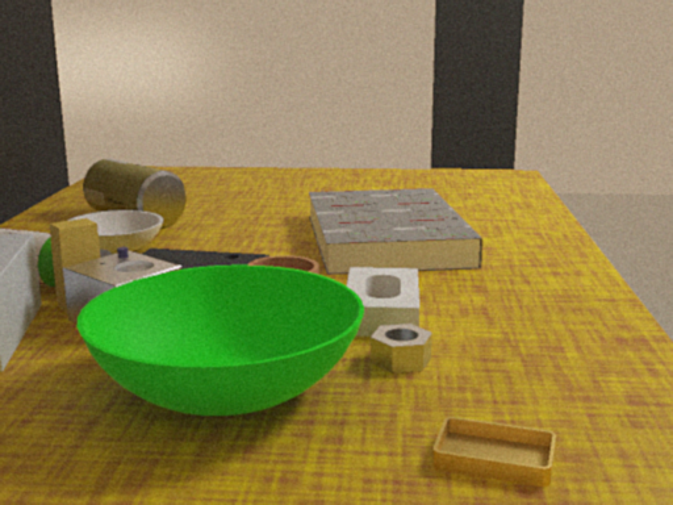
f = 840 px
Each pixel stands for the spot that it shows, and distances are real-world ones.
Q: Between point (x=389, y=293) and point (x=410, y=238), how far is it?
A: 96 millimeters.
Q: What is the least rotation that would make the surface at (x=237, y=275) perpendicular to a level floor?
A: 18°.
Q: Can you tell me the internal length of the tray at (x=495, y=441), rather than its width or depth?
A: 60 millimeters.
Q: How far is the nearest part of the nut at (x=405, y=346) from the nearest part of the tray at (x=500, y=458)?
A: 88 millimeters.
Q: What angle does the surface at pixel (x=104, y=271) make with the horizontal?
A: 0°.
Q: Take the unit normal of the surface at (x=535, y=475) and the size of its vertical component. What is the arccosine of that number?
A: 89°.
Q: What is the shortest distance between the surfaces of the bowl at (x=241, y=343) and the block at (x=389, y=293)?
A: 36 millimeters.
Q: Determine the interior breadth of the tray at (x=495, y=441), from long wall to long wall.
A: 39 millimeters.
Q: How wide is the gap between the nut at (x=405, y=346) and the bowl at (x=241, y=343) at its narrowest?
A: 26 millimeters.
